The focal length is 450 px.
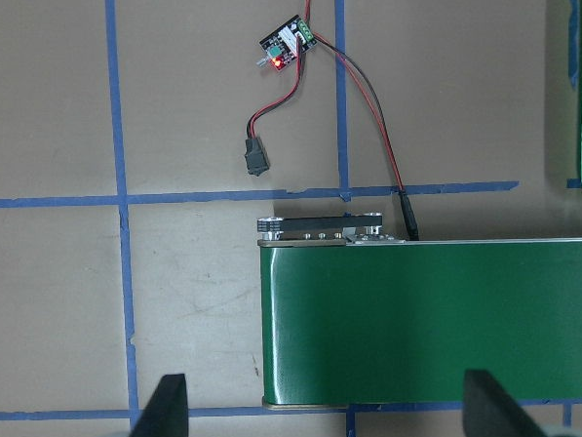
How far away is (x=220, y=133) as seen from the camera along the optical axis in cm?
48.1

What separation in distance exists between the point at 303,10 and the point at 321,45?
0.040 m

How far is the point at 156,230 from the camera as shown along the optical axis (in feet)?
1.600

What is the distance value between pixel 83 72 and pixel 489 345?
0.491 metres

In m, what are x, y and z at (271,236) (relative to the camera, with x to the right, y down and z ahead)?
(-0.018, 0.017, 0.419)

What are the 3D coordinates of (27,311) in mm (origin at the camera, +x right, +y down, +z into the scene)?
(-290, 103, 494)

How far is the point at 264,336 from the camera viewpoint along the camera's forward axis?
425 mm

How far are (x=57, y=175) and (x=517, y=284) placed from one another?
0.477 m

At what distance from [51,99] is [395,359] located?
0.440m

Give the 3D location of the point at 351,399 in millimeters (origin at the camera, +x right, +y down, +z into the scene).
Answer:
(56, 169, 423)

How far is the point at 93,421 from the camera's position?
50.2cm

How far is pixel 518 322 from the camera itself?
0.422m

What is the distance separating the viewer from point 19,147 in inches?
18.96

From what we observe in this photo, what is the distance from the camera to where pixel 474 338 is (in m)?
0.422

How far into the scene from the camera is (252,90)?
477 millimetres

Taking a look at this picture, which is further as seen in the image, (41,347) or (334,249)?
(41,347)

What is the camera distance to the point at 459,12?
0.472 meters

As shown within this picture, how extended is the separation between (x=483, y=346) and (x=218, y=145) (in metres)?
0.328

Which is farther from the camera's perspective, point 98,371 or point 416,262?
point 98,371

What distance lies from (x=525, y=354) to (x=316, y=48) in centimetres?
36.5

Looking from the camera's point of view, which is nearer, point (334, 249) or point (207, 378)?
point (334, 249)
